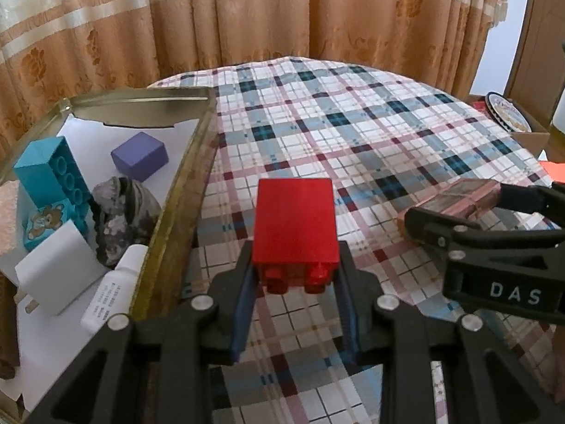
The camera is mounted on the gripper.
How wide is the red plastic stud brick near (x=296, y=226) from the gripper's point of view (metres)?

about 0.031 m

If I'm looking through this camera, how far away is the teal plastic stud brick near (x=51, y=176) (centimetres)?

about 13.6 cm

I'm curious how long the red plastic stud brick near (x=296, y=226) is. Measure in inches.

about 1.7 in

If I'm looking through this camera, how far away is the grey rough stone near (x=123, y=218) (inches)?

about 5.6 in

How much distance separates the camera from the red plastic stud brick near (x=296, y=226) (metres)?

about 0.104 m

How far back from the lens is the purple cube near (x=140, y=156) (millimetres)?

about 205 mm

